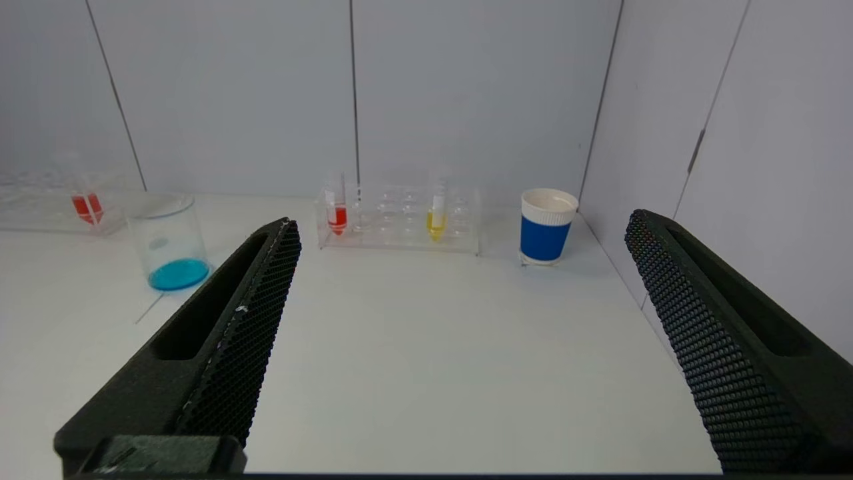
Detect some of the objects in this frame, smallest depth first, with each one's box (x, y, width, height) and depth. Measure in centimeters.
- clear beaker: [125, 193, 84, 98]; 49.1 cm
- blue and white cup: [520, 188, 58, 77]; 56.7 cm
- test tube: [325, 172, 22, 63]; 60.4 cm
- test tube: [427, 176, 20, 66]; 61.0 cm
- clear test tube rack: [315, 184, 167, 71]; 70.4 cm
- clear test tube rack: [0, 169, 125, 67]; 72.8 cm

